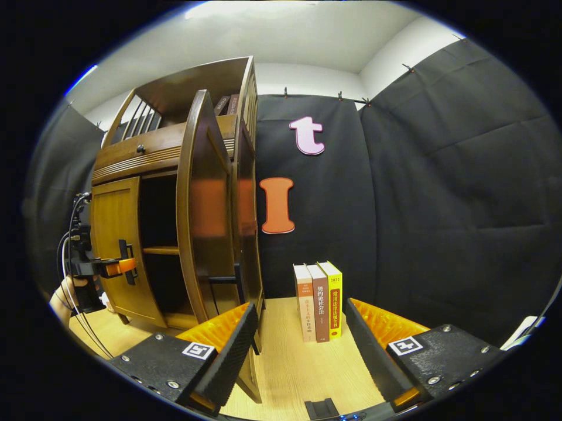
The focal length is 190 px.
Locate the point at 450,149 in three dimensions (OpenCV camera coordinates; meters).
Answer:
(0.684, -0.295, 0.489)

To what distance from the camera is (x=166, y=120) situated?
2.926 ft

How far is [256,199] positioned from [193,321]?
29.13 inches

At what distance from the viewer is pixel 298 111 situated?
1.091 meters

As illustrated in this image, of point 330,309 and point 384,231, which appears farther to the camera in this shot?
point 384,231

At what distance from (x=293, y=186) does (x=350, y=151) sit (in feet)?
1.468

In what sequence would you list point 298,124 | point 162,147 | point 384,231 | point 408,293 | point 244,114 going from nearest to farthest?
point 162,147, point 244,114, point 408,293, point 384,231, point 298,124

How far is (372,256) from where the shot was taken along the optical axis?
0.954 metres

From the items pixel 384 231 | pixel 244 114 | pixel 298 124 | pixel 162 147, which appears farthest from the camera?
pixel 298 124

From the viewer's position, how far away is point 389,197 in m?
0.911

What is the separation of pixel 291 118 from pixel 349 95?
0.603 metres

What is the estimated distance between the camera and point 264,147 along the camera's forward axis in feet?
3.401

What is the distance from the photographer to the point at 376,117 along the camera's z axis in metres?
0.988

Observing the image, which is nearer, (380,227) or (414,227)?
(414,227)

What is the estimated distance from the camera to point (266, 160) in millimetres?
1028

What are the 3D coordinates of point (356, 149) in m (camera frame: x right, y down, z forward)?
(0.467, -0.441, 1.048)

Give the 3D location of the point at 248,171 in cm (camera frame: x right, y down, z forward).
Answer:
(-12.0, -16.0, 66.2)

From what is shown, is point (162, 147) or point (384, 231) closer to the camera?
point (162, 147)

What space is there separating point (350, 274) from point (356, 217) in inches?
14.63

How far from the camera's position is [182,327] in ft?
1.405

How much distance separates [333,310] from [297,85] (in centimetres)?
240.6

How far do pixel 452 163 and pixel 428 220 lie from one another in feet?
1.019

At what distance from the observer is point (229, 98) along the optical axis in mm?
705
